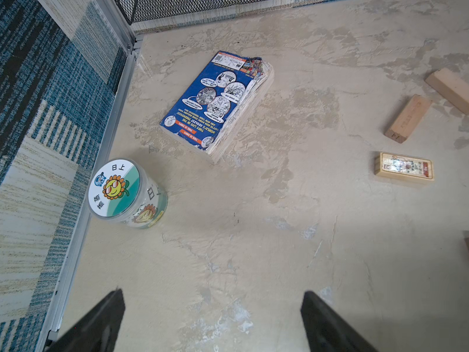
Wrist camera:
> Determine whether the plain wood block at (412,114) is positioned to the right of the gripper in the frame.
Yes
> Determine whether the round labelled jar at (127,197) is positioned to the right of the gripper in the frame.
No
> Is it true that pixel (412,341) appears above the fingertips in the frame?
No
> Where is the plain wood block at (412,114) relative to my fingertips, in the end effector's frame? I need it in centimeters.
29.8 cm to the right; 2.6 cm up; 22.8 cm forward
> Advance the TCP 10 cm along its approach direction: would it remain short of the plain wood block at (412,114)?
Yes
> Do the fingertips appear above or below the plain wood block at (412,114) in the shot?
Below
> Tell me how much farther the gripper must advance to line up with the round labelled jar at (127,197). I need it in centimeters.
15.2 cm
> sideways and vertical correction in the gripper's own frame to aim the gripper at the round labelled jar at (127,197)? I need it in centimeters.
10.7 cm to the left; 5.6 cm down
